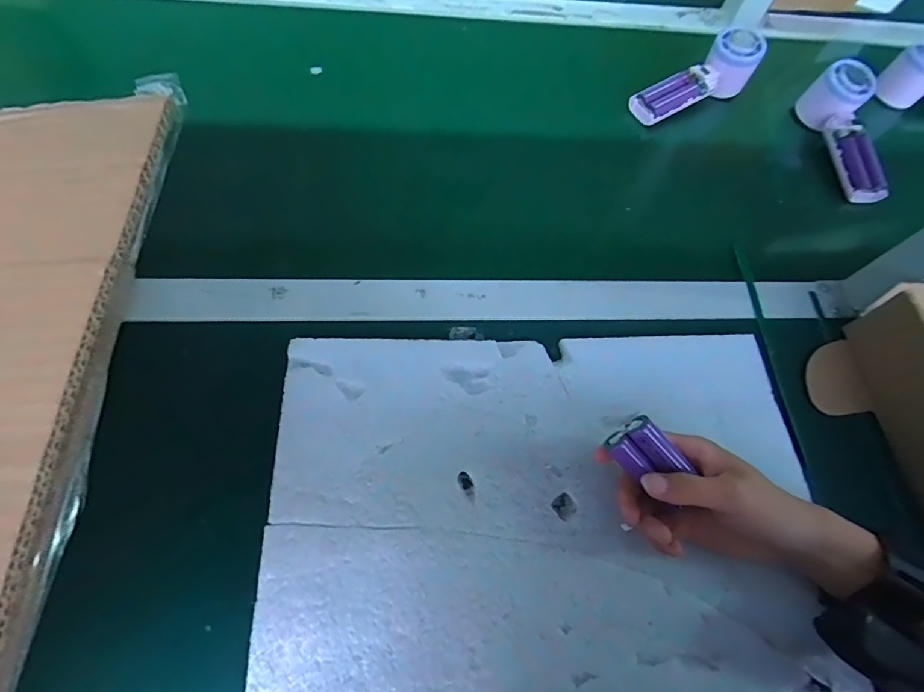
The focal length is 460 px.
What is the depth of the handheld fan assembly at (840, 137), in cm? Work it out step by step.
Edges: (840, 59), (857, 204)
True size ≈ 16.8 cm
Size in the image = sqrt((857 - 840)^2 + (204 - 59)^2) = 146 px
Depth = focal length * true size / size in the image = 460 * 16.8 / 146 = 52.9 cm
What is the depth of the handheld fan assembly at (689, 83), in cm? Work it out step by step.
Edges: (642, 125), (764, 37)
True size ≈ 17.8 cm
Size in the image = sqrt((764 - 642)^2 + (125 - 37)^2) = 150 px
Depth = focal length * true size / size in the image = 460 * 17.8 / 150 = 54.6 cm
